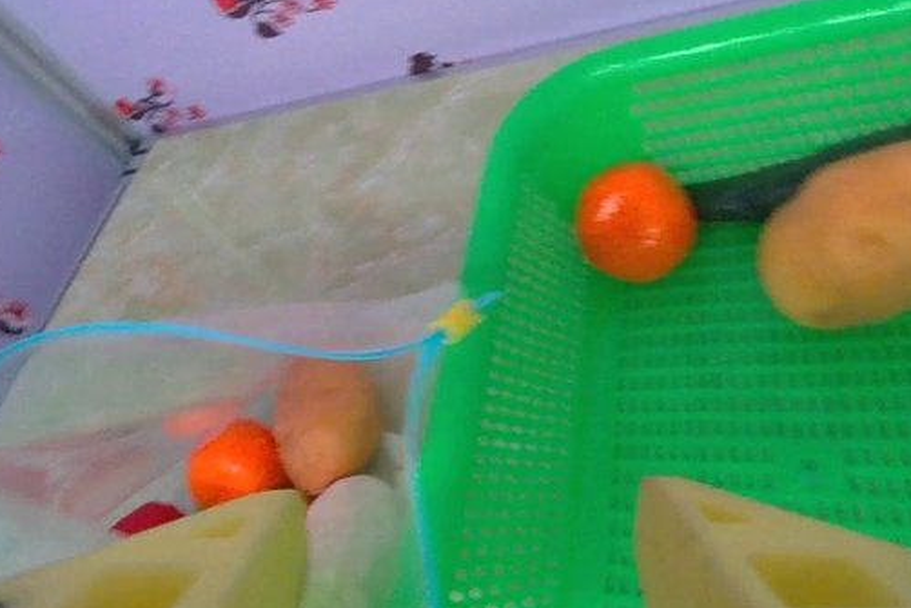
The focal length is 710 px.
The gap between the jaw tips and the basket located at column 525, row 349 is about 241 mm.
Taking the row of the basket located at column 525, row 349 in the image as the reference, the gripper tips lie below it.
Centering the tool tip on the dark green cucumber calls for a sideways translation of 150 mm to the right.
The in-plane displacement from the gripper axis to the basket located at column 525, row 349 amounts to 30 mm to the right and 113 mm down.
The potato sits 249 mm from the gripper's fingertips.
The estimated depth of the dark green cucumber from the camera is 361 mm.
